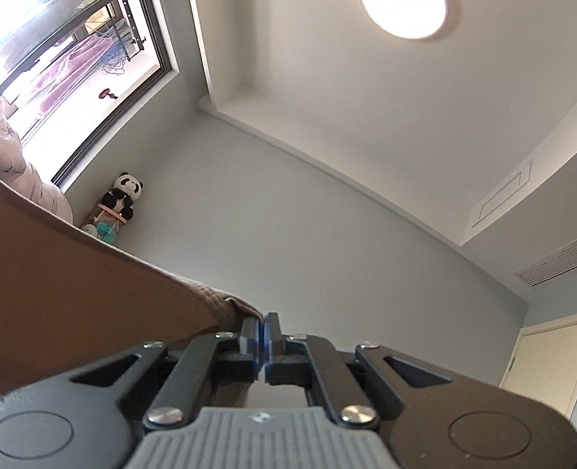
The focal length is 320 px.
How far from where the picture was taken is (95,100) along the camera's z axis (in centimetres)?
249.6

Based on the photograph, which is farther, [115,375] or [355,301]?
[355,301]

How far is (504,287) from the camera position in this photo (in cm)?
233.0

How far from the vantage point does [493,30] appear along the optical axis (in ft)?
4.194

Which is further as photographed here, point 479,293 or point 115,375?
point 479,293

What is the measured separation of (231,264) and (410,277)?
132.0cm

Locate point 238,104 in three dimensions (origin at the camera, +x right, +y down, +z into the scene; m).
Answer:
(-0.429, -1.145, 2.720)

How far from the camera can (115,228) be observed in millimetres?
2198

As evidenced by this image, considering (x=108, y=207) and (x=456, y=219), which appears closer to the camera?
(x=108, y=207)

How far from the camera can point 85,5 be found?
4.837 feet

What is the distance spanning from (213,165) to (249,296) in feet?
3.587

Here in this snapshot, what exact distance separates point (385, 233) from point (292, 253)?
0.733 metres

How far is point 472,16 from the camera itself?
1296mm

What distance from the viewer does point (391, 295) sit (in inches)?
89.39

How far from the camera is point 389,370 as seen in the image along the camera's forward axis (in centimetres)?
7.7

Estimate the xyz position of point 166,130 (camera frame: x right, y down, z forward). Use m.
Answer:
(-1.006, -0.876, 2.523)

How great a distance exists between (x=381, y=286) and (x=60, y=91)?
117.52 inches

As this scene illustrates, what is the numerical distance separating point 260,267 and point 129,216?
1.057 meters

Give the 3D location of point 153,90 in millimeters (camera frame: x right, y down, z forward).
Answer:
(-999, -1099, 2173)

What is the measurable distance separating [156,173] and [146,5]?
1358 mm

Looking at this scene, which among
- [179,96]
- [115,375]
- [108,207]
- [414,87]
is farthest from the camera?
[179,96]

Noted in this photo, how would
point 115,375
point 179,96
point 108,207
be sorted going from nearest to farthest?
point 115,375
point 108,207
point 179,96

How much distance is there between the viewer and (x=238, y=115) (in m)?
2.678
